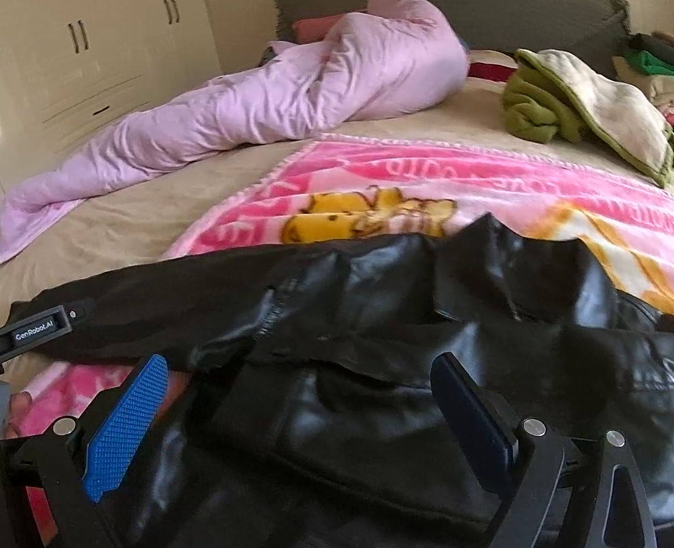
Input: What's the depth to the pink cartoon blanket @ (409, 178) in cm? Return JSON.
Output: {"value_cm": 48.5}
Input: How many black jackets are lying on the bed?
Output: One
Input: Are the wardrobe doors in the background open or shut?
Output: Shut
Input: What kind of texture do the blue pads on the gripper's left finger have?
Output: A fine raised grid texture
Input: From where this photo was taken, how far away is point (524, 58) in cm? Return JSON.
Output: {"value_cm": 61.0}
Input: Taking depth into account, what's the distance between the black leather jacket @ (409, 342) and the rolled pink duvet @ (274, 98) in cm? Return JSON.
Output: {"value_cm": 64.5}
